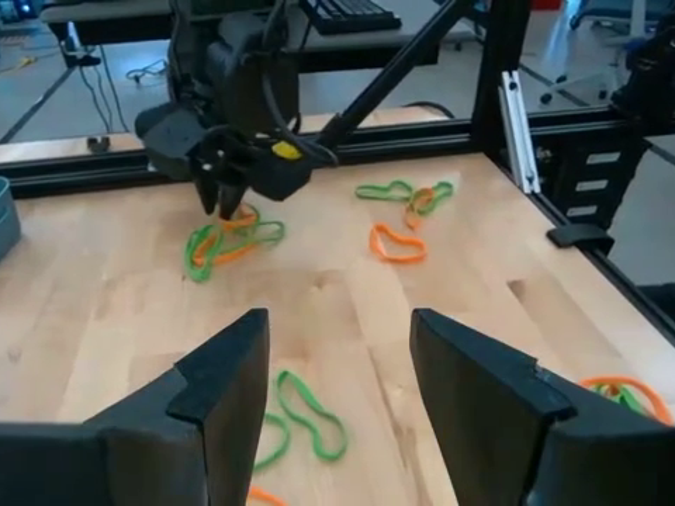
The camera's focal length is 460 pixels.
Please compare the spot at (533, 331) and the spot at (657, 179) and say which is nearer to the camera.
The spot at (533, 331)
What's nearer the camera in this picture, the spot at (408, 253) or the spot at (630, 139)?
The spot at (408, 253)
Is the spot at (421, 270) less than 8 inches away from where the picture was taken? True or false?
False
